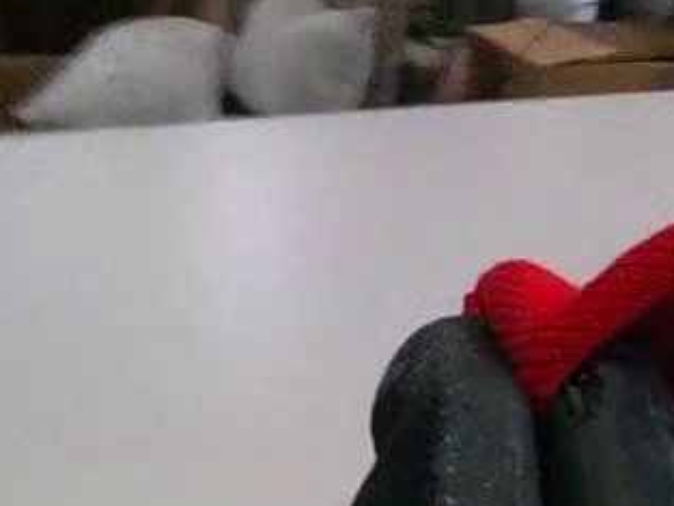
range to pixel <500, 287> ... 8 centimetres
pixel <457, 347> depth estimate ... 8 centimetres
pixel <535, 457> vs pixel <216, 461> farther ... Pixel <216, 461>
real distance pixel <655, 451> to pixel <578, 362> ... 1 centimetre
